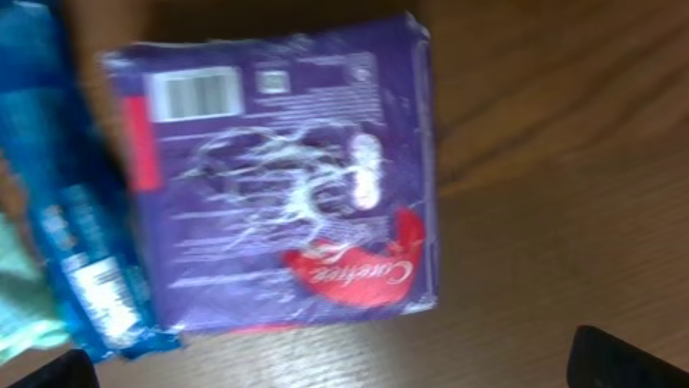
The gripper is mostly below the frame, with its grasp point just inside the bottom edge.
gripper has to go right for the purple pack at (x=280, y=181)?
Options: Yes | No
No
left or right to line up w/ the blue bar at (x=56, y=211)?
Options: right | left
left
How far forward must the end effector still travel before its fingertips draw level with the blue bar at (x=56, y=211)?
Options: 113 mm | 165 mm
113 mm
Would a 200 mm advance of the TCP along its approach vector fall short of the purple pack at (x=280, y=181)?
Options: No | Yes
No
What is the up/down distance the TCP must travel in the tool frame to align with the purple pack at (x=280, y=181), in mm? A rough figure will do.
Up by 4 mm
